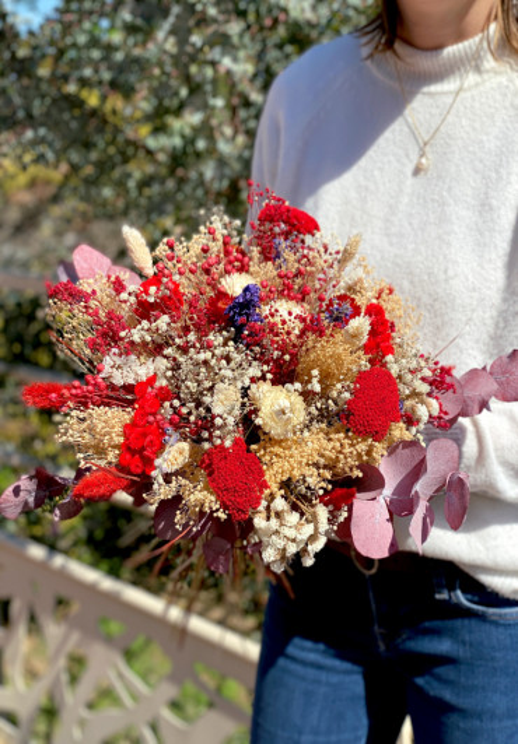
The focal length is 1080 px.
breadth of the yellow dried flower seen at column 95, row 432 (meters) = 0.052
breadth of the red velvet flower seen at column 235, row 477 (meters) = 0.066
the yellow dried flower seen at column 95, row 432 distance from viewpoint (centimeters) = 100.9
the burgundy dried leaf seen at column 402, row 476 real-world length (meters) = 0.069
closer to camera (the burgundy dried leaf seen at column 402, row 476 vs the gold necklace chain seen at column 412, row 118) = burgundy dried leaf
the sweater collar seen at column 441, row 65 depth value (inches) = 47.0
